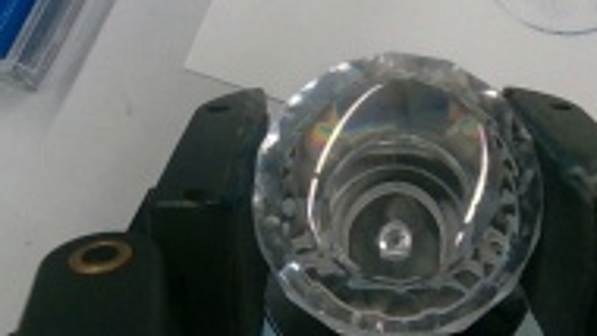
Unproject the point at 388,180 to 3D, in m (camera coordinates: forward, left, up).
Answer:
(0.099, -0.013, -0.002)

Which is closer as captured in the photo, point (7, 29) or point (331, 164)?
point (331, 164)

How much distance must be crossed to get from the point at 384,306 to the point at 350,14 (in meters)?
0.089

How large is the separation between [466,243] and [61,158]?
102mm

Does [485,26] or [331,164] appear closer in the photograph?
[331,164]

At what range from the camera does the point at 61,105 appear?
16.1 centimetres

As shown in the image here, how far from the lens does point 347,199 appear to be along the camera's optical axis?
0.323 feet

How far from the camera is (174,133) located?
15.6cm

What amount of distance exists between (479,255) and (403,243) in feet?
0.035

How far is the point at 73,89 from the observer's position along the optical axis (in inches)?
6.36

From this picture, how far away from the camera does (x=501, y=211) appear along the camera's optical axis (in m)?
0.092

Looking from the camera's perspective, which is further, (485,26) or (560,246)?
(485,26)

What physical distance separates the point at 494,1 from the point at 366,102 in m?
0.072

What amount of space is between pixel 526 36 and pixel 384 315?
9.2 centimetres

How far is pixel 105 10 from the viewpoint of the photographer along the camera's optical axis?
0.166m

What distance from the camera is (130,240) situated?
0.082 metres

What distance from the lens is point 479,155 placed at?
0.312 feet

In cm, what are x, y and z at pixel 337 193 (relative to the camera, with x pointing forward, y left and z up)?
(9.9, -0.6, -0.4)

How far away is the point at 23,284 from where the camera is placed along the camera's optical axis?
0.495 feet

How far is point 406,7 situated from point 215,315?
0.323 feet

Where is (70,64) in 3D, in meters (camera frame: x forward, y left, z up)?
(0.163, 0.052, 0.024)
